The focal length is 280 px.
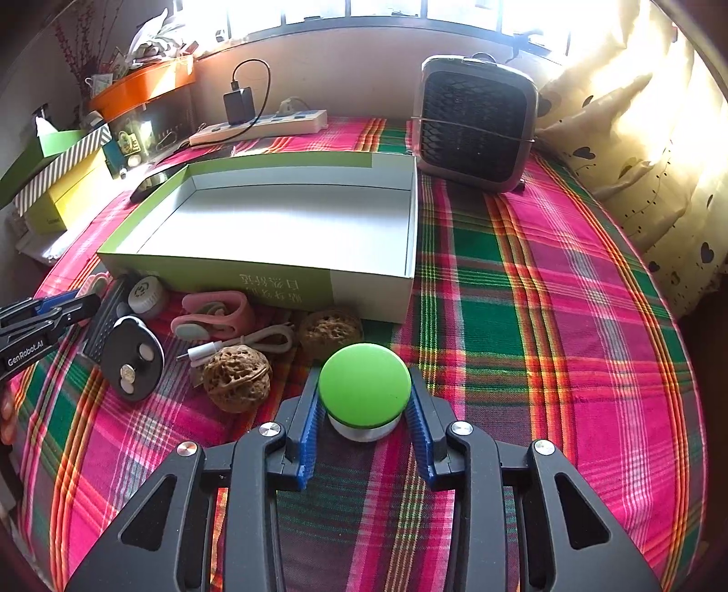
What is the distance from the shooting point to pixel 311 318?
12.5 cm

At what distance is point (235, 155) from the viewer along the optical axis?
1.063 feet

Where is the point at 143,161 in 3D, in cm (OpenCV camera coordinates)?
(-47.2, -31.1, 40.7)

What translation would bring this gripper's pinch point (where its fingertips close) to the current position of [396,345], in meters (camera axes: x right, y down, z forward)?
(0.016, -0.016, 0.010)

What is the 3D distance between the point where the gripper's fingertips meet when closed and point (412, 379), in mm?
32

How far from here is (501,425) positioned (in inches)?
4.37

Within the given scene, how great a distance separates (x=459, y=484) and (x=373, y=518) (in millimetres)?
51

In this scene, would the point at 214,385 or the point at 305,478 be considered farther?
the point at 214,385

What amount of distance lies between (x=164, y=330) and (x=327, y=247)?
12.2cm

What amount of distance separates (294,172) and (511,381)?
0.24 meters

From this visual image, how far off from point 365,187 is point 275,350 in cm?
16.9

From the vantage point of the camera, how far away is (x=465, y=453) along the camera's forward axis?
0.221ft

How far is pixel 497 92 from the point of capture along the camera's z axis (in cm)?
16.6

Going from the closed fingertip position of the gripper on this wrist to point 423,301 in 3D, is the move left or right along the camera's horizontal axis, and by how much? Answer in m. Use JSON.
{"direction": "right", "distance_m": 0.034}

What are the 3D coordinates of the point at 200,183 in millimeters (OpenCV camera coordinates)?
(-175, -132, 248)

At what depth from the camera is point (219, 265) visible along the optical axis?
13.0 cm

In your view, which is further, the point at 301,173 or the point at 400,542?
the point at 301,173

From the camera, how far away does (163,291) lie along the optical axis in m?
0.15

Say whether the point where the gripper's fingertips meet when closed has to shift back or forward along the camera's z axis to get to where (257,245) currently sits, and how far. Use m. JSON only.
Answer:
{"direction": "forward", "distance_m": 0.060}

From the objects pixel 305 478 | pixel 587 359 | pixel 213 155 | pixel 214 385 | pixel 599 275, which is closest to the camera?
pixel 305 478

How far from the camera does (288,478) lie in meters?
0.06

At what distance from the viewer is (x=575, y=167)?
1.255ft

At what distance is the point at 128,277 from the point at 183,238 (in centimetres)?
7.0

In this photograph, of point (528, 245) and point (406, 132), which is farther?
point (406, 132)

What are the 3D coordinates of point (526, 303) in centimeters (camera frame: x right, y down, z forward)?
(10.4, -0.1, 15.6)

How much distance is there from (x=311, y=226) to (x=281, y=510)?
0.18 m

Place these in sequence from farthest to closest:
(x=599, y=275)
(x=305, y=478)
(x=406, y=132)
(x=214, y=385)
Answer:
(x=406, y=132), (x=599, y=275), (x=214, y=385), (x=305, y=478)
